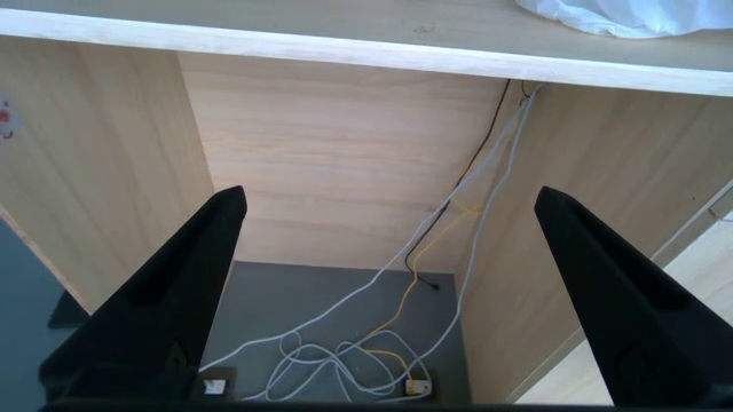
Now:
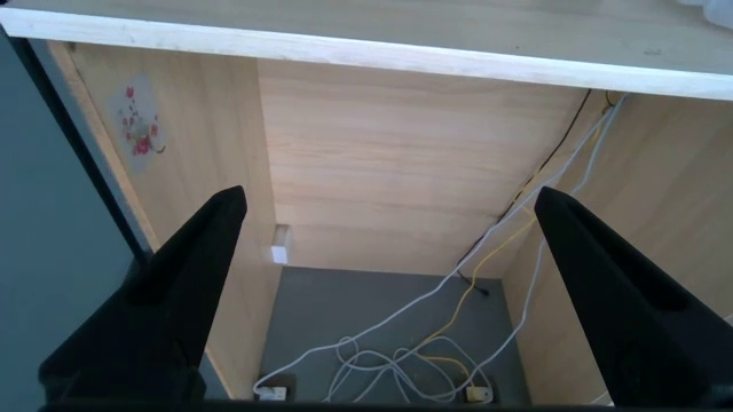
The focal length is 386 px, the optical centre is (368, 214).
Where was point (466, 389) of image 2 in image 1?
[406, 382]
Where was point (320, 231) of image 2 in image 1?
[266, 225]
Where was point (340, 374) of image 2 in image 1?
[280, 367]
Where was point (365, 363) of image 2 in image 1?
[307, 356]
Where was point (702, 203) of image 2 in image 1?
[591, 191]
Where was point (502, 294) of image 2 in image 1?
[453, 288]
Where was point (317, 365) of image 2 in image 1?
[260, 357]
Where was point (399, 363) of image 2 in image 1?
[340, 356]
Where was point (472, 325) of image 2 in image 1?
[419, 319]
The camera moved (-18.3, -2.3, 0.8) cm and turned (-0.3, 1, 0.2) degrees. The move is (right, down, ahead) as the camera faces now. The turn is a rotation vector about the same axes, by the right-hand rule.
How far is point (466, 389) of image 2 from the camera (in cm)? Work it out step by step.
Match in image 1: (406, 382)
Lens distortion: small
With the camera's turn undone = (406, 382) rotated by (0.3, -1, -0.2) degrees = (400, 379)
Parallax in x = 400 − 466 = -66 px
Pixels from centre = 400 − 368 = 32 px
Depth = (focal length × move right − pixels from centre × move ahead) ÷ parallax = (386 × (-18.3) − 32 × 0.8) ÷ (-66) = (-7063.8 − 25.6) ÷ (-66) = -7089.4 ÷ (-66) = 107.4 cm
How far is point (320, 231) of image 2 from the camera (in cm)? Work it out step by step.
Match in image 1: (266, 225)
Lens distortion: small
With the camera's turn undone = (266, 225) rotated by (0.3, -1, -0.2) degrees = (259, 223)
Parallax in x = 259 − 320 = -61 px
Pixels from centre = 259 − 368 = -109 px
Depth = (focal length × move right − pixels from centre × move ahead) ÷ parallax = (386 × (-18.3) − (-109) × 0.8) ÷ (-61) = (-7063.8 − (-87.2)) ÷ (-61) = -6976.6 ÷ (-61) = 114.4 cm
